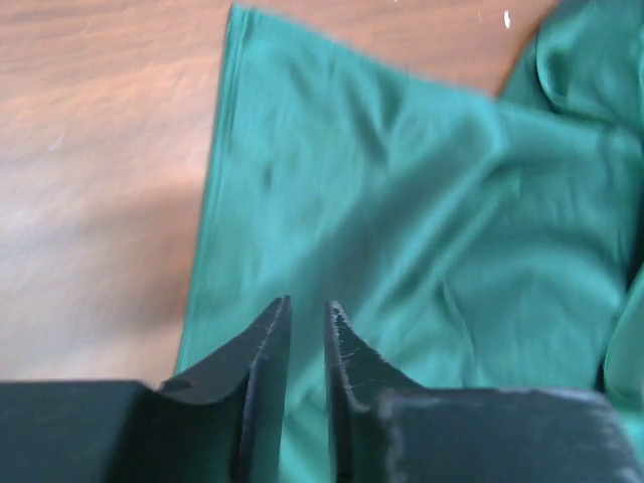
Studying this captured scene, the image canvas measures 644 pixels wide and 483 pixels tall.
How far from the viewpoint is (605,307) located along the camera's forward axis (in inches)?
12.82

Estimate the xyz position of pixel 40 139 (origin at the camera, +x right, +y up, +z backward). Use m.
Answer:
(-0.132, 0.048, -0.177)

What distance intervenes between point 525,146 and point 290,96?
0.569 ft

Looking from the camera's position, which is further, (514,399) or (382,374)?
(382,374)

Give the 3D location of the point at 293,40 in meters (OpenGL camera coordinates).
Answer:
(-0.019, 0.111, -0.212)

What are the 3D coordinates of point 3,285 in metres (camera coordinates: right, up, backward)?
(-0.149, -0.019, -0.178)

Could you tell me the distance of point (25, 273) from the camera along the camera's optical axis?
0.18 m

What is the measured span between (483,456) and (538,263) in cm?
30.1

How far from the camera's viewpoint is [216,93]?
0.20 m

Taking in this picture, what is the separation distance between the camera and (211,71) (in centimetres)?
20.0

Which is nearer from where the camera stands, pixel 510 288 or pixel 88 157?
pixel 88 157

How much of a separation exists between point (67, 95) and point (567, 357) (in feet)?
1.24

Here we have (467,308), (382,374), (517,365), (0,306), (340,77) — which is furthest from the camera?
(517,365)

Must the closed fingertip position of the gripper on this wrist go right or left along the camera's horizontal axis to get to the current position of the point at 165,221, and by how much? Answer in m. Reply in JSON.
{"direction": "left", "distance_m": 0.075}

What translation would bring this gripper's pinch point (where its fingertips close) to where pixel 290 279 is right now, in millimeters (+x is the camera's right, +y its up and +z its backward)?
(-14, 5, -78)

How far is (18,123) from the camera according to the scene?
0.571ft

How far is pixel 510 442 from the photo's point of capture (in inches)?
1.21

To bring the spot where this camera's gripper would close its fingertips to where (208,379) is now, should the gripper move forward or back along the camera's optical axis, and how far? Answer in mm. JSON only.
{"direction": "back", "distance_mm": 72}

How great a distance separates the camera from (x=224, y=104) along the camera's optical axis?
0.667 ft

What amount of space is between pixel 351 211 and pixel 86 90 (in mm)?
148

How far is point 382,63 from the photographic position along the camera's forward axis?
232 mm

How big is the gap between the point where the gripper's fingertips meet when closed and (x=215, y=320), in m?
0.09

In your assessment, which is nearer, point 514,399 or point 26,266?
point 514,399

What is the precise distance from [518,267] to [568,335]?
0.271 ft

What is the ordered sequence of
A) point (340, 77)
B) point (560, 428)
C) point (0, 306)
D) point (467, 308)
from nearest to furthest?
point (560, 428)
point (0, 306)
point (340, 77)
point (467, 308)

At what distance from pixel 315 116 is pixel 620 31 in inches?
10.32

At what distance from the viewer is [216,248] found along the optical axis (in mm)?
210
